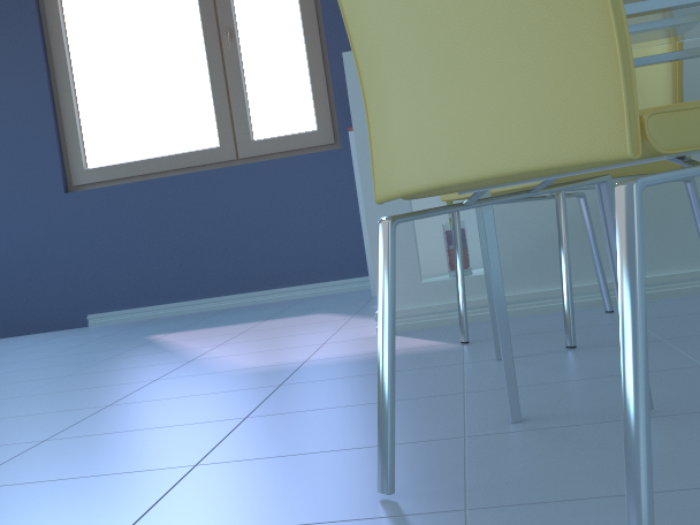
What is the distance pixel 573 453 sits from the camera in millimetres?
1252

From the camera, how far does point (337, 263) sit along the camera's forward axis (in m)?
5.14

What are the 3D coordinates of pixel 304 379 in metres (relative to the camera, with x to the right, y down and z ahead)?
(-0.10, 0.25, 2.20)

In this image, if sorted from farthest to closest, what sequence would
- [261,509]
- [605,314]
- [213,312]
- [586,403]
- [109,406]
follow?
[213,312] > [605,314] > [109,406] > [586,403] > [261,509]

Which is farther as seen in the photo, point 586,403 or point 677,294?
point 677,294

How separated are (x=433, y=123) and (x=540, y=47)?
15 cm

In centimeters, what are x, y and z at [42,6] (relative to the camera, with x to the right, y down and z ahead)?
(-162, -135, 530)

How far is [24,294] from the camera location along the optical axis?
17.5 ft

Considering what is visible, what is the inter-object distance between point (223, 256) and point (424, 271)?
7.01ft

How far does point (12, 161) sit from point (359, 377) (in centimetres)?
373

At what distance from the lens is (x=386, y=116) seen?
113 centimetres

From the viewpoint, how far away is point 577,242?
2845mm

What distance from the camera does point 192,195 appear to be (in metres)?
5.20

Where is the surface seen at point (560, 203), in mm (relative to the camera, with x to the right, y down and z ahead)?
(425, -120, 2119)

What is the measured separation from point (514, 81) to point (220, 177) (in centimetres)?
431

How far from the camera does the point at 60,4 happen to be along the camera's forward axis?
529cm

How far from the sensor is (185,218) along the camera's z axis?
521 cm

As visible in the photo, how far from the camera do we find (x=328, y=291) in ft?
16.9

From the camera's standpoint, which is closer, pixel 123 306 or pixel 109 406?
pixel 109 406

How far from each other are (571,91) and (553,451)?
524 mm

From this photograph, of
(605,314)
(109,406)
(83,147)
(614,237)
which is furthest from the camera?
(83,147)

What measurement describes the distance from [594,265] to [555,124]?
1775mm

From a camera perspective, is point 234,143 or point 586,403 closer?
point 586,403
